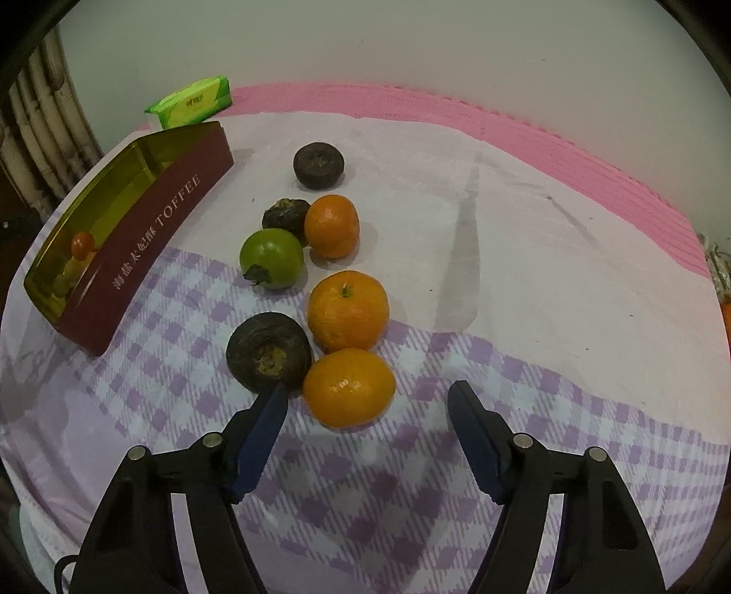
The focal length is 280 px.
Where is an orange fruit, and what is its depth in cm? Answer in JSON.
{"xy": [348, 386], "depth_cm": 10.8}
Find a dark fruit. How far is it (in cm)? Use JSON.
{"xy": [267, 351], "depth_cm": 12.1}
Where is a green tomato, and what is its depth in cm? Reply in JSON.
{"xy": [270, 258], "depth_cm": 14.0}
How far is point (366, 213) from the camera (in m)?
0.195
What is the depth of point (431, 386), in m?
0.132
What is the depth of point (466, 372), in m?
0.130
